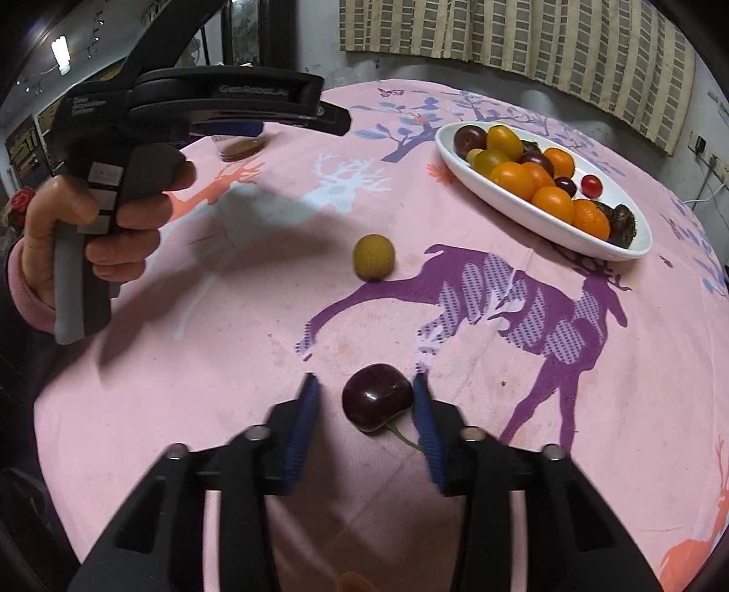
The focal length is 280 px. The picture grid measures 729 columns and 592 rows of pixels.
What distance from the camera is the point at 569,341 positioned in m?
0.136

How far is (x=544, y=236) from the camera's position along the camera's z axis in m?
0.173

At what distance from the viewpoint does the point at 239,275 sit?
0.563 ft

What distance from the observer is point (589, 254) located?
159 millimetres

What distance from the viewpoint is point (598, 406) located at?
0.367 feet

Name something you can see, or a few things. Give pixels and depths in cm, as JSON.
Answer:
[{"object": "dark red cherry", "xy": [377, 396], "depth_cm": 10.4}, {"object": "white oval plate", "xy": [483, 182], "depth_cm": 17.6}, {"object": "small yellow-green fruit", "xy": [373, 256], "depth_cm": 15.6}]

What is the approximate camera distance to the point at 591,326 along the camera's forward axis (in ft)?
0.469

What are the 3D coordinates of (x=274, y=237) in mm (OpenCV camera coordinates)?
(-67, -53, 193)

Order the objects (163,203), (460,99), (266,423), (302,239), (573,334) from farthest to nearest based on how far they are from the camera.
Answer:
(460,99), (302,239), (573,334), (163,203), (266,423)

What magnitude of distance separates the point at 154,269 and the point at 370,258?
17.7 centimetres

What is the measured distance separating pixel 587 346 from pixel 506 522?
143 mm

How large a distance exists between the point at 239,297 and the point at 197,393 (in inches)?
2.56

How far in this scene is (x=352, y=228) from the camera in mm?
197

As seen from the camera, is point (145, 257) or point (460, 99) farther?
point (460, 99)

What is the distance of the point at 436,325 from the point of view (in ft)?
0.492

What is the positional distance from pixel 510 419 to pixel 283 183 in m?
0.261

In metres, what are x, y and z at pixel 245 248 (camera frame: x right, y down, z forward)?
(-0.088, -0.045, 0.187)

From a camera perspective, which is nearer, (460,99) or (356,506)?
(356,506)
